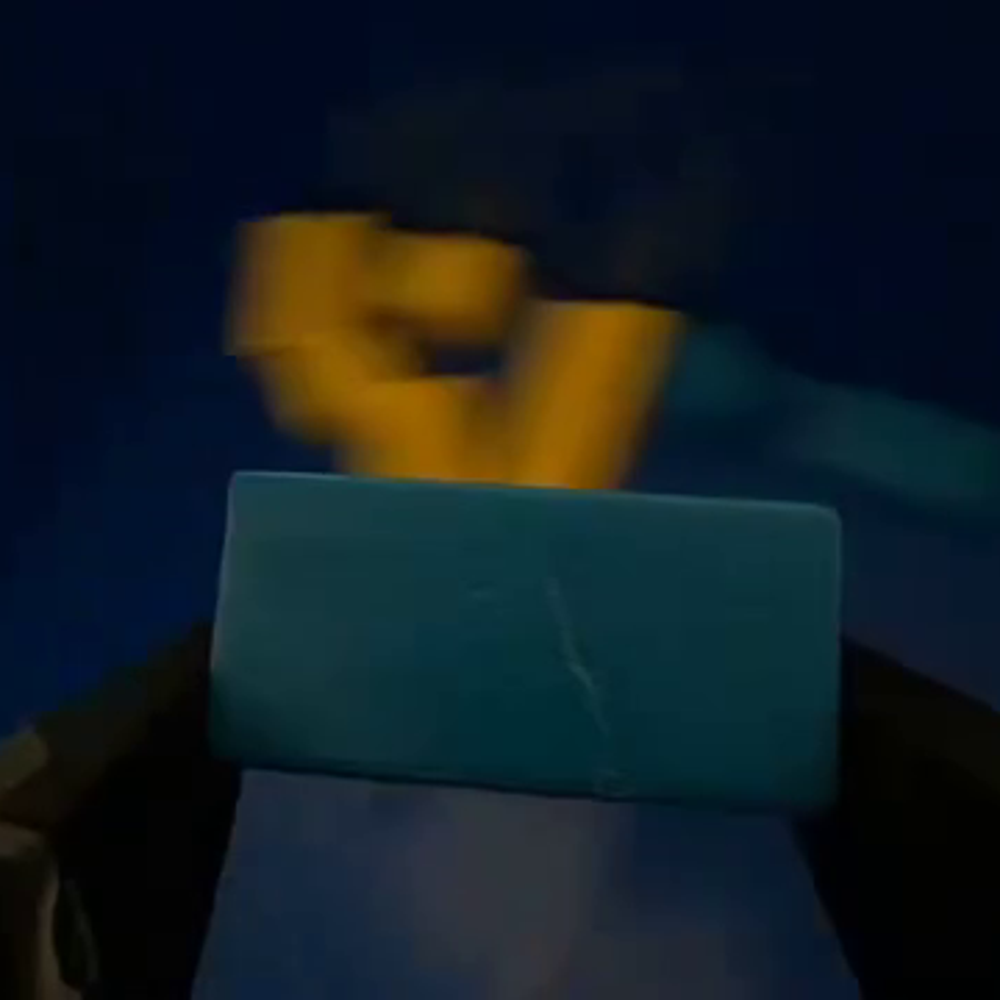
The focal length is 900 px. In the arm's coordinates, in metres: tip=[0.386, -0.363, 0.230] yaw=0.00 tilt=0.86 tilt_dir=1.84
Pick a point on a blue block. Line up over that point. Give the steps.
Blue block: pixel (529, 681)
Where the gripper would land: (508, 656)
Offset right in the picture: about 0.007 m
Offset up in the picture: about -0.009 m
Picture right, in the arm's axes = (cos(yaw), sin(yaw)) = (cos(0.00), sin(0.00)) = (1.000, 0.000)
Picture up, in the arm's axes = (-sin(yaw), cos(yaw)) = (0.000, 1.000)
Move = offset right * picture right + offset up * picture up = 0.007 * (1.000, 0.000) + (-0.009) * (0.000, 1.000) = (0.007, -0.009) m
Goal = tip + move = (0.386, -0.363) + (0.007, -0.009) = (0.393, -0.372) m
Distance to move = sqrt(0.007^2 + (-0.009)^2) = 0.011 m
Lined up before moving (within 0.02 m)? 0.011 < 0.02, so yes
